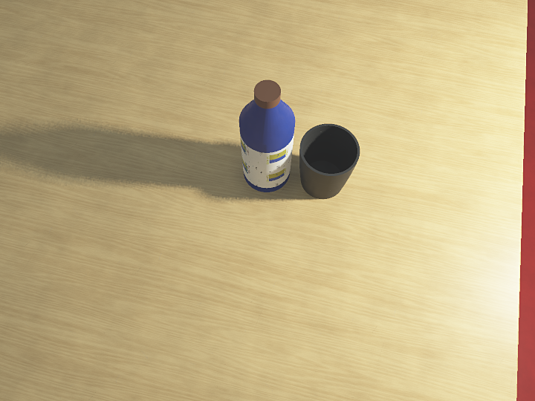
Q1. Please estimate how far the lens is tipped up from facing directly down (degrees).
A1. 24

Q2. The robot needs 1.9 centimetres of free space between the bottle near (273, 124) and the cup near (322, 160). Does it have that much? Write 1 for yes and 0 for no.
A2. 0

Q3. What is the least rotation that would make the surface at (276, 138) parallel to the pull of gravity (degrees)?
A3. 29

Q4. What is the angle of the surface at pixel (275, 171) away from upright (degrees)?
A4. 0

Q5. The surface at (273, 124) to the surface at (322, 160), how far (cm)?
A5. 17.3

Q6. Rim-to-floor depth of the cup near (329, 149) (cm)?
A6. 8.5

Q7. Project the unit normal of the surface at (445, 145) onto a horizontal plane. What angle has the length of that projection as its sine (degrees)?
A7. 0

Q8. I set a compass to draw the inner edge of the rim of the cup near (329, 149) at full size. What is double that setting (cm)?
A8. 7.2

